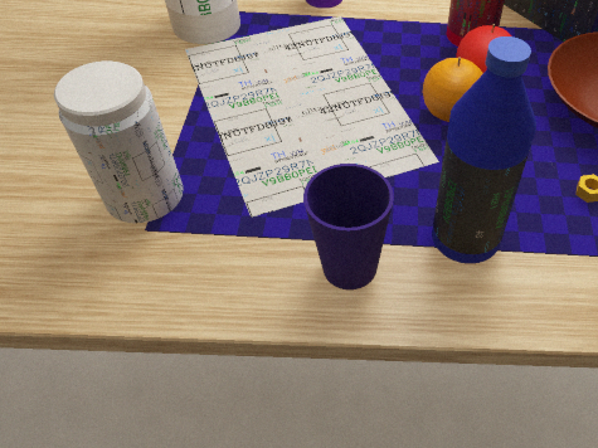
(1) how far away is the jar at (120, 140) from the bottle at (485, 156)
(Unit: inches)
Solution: about 11.9 inches
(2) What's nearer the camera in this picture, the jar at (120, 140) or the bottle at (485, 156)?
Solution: the bottle
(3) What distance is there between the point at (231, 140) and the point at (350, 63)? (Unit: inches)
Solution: about 7.5 inches
